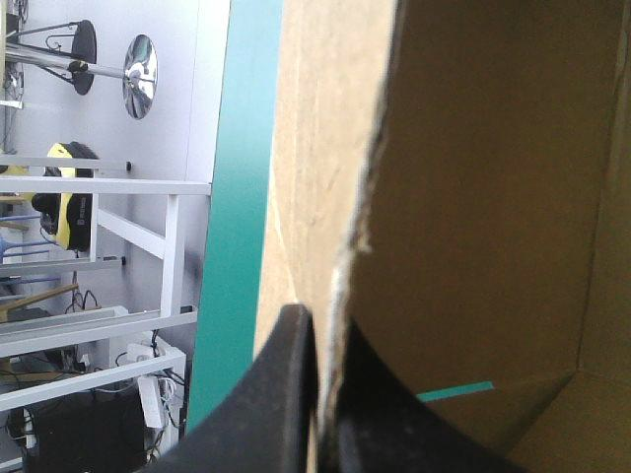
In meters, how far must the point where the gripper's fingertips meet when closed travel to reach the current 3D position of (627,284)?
0.17

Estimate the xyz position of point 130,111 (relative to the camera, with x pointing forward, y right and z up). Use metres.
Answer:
(2.023, -0.746, 0.415)

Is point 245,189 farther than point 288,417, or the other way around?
point 245,189

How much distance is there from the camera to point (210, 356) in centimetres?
48.4

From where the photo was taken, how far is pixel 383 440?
6.4 cm

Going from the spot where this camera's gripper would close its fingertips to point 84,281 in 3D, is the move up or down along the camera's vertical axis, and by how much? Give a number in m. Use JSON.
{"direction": "down", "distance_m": 0.312}

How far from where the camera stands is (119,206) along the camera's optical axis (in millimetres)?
2099

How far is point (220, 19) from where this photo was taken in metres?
1.54

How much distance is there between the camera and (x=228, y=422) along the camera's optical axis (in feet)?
0.23

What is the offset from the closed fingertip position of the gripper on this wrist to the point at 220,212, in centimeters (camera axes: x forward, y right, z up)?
(34.0, -8.8, 3.1)

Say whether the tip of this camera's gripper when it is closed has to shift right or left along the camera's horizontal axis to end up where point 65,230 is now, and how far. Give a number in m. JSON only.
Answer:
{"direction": "left", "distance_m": 1.109}

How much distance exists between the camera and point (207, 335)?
19.09 inches

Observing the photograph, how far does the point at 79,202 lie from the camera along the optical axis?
2.22m

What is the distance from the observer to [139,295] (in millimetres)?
2011

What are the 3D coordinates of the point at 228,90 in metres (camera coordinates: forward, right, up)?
(0.442, -0.075, 0.111)

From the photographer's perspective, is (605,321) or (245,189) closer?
(605,321)

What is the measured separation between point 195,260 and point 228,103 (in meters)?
1.33

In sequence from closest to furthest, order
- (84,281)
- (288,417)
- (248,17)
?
(288,417), (248,17), (84,281)

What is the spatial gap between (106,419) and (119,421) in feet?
0.17

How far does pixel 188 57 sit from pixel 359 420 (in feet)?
5.79

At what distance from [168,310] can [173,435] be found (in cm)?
53.5

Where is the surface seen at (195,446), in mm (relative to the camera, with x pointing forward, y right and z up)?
(64, -15, -31)

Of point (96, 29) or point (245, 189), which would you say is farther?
point (96, 29)

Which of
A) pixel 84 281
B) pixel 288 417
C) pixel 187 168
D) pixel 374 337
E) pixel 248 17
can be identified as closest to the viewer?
pixel 288 417

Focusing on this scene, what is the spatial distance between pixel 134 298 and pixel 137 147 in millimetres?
628

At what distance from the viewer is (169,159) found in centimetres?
181.3

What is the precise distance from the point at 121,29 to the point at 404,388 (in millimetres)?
2271
